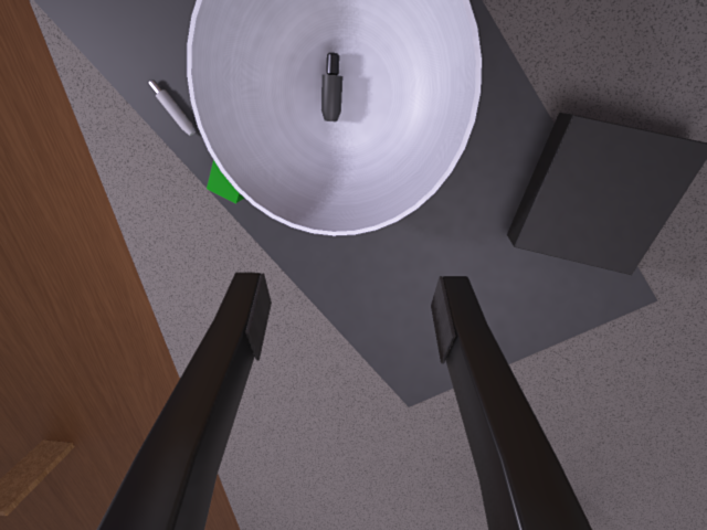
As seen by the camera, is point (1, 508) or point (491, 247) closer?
point (491, 247)

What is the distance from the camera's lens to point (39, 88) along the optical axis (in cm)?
103.5

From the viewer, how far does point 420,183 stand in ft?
0.813

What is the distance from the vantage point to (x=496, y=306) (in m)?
0.325

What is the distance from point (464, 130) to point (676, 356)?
29.7 centimetres

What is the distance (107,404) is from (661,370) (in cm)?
205.6

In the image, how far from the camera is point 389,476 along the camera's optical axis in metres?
0.461

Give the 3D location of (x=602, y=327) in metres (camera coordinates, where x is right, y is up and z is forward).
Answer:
(0.226, -0.057, 0.318)

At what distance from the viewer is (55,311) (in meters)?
1.444

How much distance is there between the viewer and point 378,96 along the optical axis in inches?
10.32

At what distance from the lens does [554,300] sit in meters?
0.313

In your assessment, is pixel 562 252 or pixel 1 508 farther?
pixel 1 508

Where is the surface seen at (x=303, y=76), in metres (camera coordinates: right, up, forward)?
(-0.038, 0.142, 0.265)

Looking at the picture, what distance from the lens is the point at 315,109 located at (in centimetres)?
27.4

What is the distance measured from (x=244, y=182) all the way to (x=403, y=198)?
11.8 cm

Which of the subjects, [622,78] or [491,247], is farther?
[491,247]

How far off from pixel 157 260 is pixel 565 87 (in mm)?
395

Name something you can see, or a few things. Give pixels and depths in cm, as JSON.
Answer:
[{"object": "plug", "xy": [331, 89], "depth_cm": 25.2}, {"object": "bowl", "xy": [379, 122], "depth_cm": 27.0}, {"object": "box", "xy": [603, 192], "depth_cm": 24.2}]
